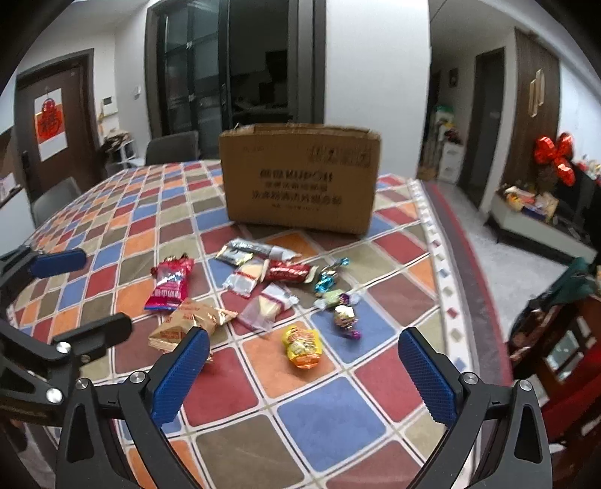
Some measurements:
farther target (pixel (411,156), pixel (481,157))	pixel (481,157)
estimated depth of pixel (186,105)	142 cm
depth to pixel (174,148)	86 cm
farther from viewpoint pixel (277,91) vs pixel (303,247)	pixel (277,91)
